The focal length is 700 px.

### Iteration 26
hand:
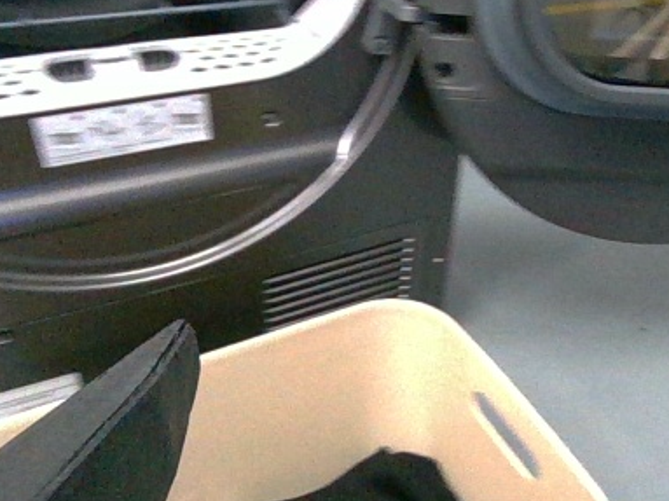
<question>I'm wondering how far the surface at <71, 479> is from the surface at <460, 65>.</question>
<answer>Approximately 47.0 centimeters.</answer>
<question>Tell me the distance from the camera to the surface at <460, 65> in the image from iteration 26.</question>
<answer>Somewhere near 50.0 centimeters.</answer>

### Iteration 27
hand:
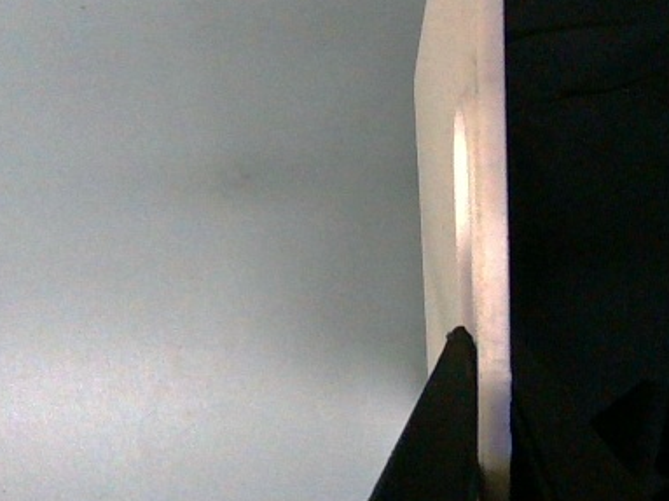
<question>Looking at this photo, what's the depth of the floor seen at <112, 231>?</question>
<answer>It's about 34.0 centimeters away.</answer>
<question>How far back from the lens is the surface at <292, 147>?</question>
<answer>33.7 centimeters.</answer>
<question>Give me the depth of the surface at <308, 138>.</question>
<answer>Close to 33.7 centimeters.</answer>
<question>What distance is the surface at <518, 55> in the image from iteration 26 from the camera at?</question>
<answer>Around 47.5 centimeters.</answer>
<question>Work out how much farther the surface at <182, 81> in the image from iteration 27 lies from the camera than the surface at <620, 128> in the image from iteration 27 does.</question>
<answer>Looks like 6.9 centimeters.</answer>
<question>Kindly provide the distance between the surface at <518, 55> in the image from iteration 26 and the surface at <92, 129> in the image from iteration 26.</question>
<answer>About 30.5 centimeters.</answer>
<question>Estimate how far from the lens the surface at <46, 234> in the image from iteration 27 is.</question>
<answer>34.1 centimeters, roughly.</answer>
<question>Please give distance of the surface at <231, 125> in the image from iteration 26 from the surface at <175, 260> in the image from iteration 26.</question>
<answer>The distance is about 11.7 centimeters.</answer>
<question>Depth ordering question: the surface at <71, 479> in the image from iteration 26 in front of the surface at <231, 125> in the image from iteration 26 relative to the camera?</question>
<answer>Yes.</answer>
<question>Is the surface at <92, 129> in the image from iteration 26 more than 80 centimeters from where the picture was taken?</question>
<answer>No.</answer>
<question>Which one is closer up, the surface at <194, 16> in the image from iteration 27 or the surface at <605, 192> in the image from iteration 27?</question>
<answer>The surface at <605, 192> in the image from iteration 27 is nearer the lens.</answer>
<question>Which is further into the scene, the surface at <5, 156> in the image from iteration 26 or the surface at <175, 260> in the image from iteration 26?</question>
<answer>The surface at <175, 260> in the image from iteration 26, by depth.</answer>
